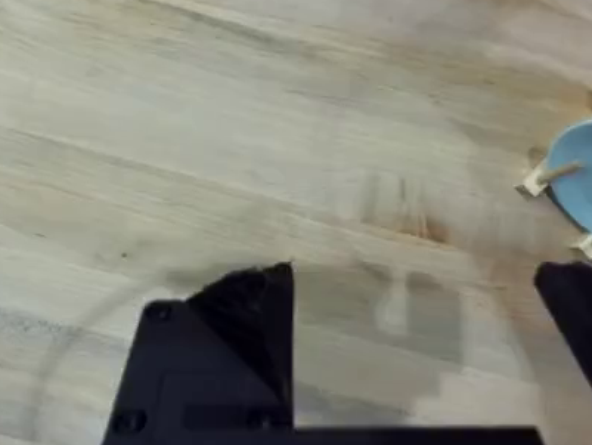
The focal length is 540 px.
Question: Give the depth of the surface at <378, 204> relative to the camera. Report lengths in cm.
Answer: 44.5 centimeters.

Question: Depth of the surface at <428, 170> from the viewer (cm)?
Answer: 45.2 centimeters.

Question: Looking at this photo, what's the depth of the surface at <573, 64> (cm)?
Answer: 47.3 centimeters.

Question: How much is the distance from the surface at <586, 130> to the surface at <464, 303> (cm)?
Answer: 15.7 centimeters.

Question: How far does the surface at <99, 173> lie from the point of view of this shot (cm)?
Answer: 43.7 centimeters.

Question: Seen from the camera, which is farther off, the surface at <586, 130> or the surface at <461, 136>?
Answer: The surface at <461, 136>.

Question: Depth reading at the surface at <464, 303> (cm)?
Answer: 43.7 centimeters.

